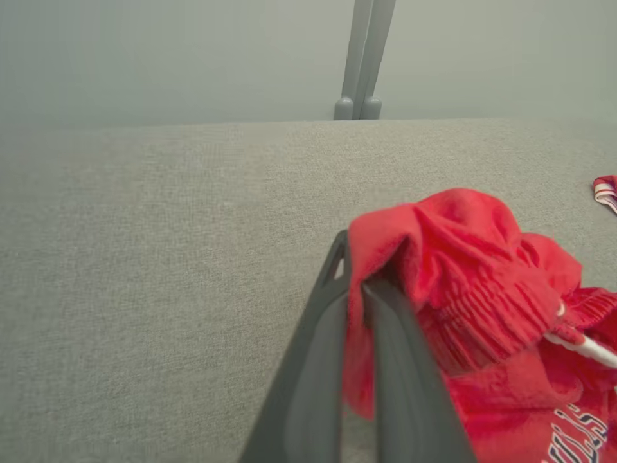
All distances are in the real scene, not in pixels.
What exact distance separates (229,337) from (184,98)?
1.744ft

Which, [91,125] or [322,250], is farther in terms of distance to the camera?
[91,125]

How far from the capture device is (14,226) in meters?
0.24

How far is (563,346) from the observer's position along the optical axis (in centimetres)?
12.9

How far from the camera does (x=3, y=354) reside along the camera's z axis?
18.5 centimetres

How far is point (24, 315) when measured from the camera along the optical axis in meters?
0.20

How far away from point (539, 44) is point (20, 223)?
0.93 meters

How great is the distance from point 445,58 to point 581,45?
1.208 ft

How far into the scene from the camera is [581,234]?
27.3 centimetres

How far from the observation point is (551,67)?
2.219 ft

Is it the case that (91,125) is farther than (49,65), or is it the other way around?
(91,125)

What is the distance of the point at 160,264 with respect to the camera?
22.5cm

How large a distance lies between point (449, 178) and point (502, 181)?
0.06 m

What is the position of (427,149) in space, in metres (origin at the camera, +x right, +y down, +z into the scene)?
(0.136, -0.094, 0.344)

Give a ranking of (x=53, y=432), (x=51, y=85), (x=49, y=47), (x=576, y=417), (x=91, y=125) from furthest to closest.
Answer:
1. (x=91, y=125)
2. (x=51, y=85)
3. (x=49, y=47)
4. (x=53, y=432)
5. (x=576, y=417)

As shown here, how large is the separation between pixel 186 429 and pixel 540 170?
1.355 ft

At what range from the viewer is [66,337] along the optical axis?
0.633ft

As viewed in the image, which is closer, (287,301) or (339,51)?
(287,301)

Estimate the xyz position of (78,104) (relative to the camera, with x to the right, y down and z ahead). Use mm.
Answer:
(-391, -217, 561)

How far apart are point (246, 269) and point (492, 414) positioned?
0.17 m

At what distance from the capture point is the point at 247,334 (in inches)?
7.83

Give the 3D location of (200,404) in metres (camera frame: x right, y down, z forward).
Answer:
(-0.057, 0.092, 0.176)

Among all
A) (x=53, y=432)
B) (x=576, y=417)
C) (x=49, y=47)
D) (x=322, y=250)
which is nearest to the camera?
(x=576, y=417)
